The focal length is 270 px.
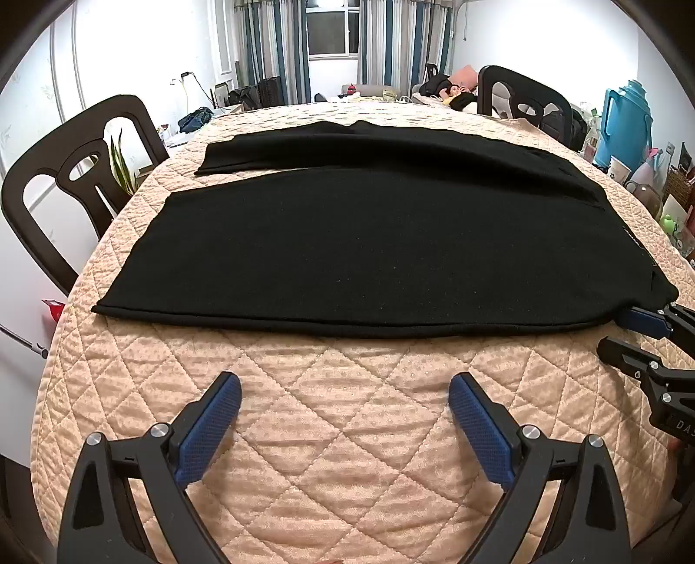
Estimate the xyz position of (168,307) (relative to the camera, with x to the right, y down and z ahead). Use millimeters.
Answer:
(-106, 6, 137)

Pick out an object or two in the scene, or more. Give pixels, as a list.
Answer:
- blue thermos jug [626, 122]

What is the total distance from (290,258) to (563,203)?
11.96 inches

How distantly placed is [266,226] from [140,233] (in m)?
0.134

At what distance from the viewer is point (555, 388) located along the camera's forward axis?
105mm

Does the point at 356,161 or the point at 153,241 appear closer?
the point at 153,241

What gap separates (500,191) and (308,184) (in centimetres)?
18.6

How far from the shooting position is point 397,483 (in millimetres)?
85

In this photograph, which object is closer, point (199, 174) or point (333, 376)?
point (333, 376)

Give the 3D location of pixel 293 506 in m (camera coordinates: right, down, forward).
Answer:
(-0.019, 0.080, 0.079)

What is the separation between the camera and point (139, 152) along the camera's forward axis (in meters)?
1.138

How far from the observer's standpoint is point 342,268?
154mm

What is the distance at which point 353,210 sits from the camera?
19.1 centimetres

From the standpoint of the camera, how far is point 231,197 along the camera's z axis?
21.1 centimetres

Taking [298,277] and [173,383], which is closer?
[173,383]

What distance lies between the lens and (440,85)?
2318mm

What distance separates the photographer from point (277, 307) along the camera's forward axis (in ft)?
0.452

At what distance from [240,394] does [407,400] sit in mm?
73
